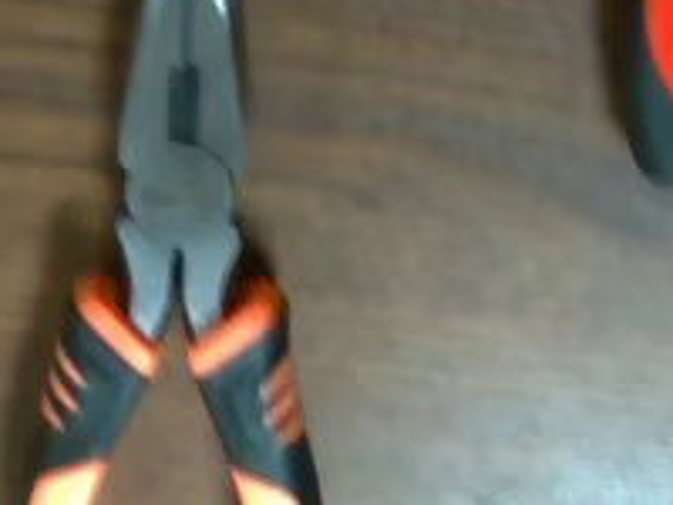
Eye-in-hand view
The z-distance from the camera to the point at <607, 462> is 0.20 metres.
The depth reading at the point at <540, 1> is 0.17 metres.
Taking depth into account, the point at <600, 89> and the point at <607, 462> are 0.06 metres apart.
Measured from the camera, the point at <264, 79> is 0.18 metres away.
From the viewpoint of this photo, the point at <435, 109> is 0.18 metres away.
